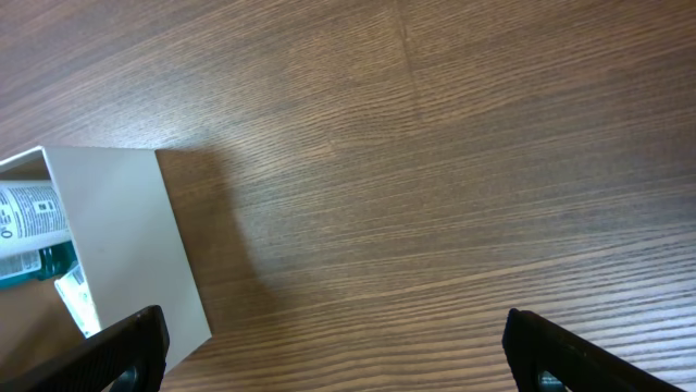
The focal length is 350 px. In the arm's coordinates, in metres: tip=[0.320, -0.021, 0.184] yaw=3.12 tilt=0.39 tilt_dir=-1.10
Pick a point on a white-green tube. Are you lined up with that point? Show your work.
White-green tube: pixel (35, 229)
Spot straight below the gripper: (392, 218)
Offset right in the picture ≈ -0.250 m
Offset up in the picture ≈ -0.005 m
Picture right, in the arm's axes = (cos(yaw), sin(yaw)) = (cos(3.12), sin(3.12)) = (-1.000, 0.022)
Picture up, in the arm's axes = (-sin(yaw), cos(yaw)) = (-0.022, -1.000)
Move = offset right × picture right + offset up × picture up = -0.250 × (-1.000, 0.022) + (-0.005) × (-0.022, -1.000) = (0.250, 0.000) m
New position = tip + move = (0.320, -0.021) + (0.250, 0.000) = (0.570, -0.021) m
Length of the move = √(0.250² + 0.000²) = 0.250 m
Lined up (within 0.02 m)? 0.250 ≥ 0.02, so no
